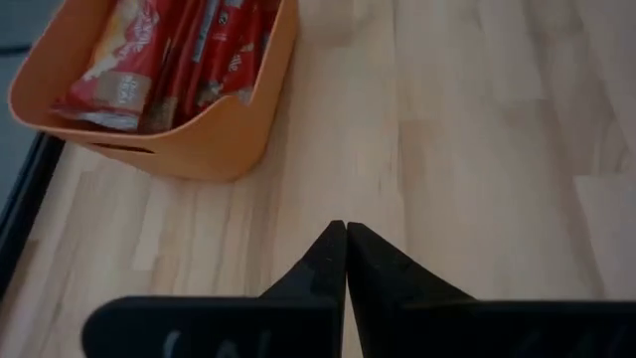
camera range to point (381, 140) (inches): 12
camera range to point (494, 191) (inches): 10
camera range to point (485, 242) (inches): 10
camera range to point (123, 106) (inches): 9
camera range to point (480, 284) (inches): 9
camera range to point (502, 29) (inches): 13
